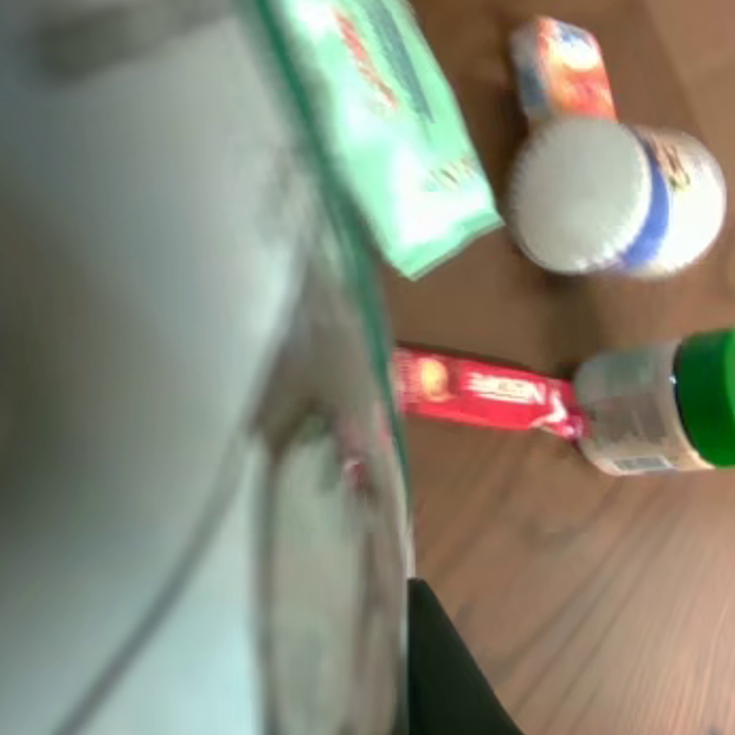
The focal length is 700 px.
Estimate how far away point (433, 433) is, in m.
0.30
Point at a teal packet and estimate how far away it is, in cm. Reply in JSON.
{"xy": [384, 111], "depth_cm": 27.4}
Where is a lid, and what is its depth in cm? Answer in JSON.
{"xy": [729, 390], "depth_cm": 30.2}
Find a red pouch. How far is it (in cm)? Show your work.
Position in the image: (459, 390)
Edge pixels: (483, 424), (493, 365)
Apparent span = √((493 - 483)² + (424 - 365)²) = 60 px
Actual span ≈ 2.7 cm
Distance from the camera = focal length × actual span / apparent span = 700 × 2.7 / 60 = 31.5 cm
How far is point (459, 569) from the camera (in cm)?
29.3
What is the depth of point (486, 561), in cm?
30.6
